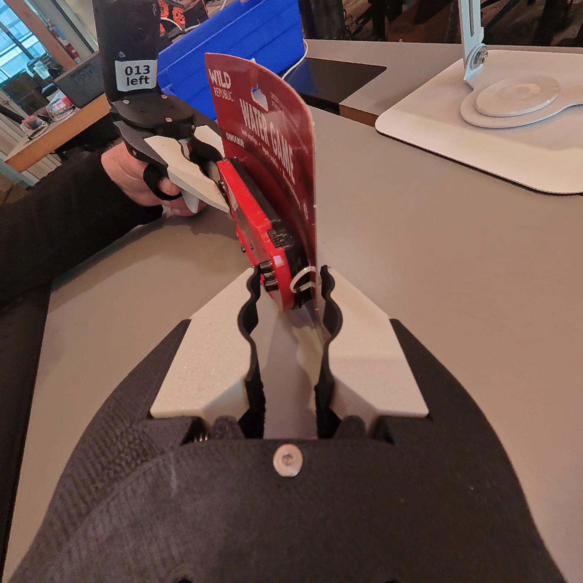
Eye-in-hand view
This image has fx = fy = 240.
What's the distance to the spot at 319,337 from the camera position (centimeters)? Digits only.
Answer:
19
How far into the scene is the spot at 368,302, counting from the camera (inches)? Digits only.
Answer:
4
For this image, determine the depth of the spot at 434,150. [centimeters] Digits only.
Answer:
24
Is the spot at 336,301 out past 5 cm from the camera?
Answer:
Yes
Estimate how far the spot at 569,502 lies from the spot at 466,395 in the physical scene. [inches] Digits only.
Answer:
4
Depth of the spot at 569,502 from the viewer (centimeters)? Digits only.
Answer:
11
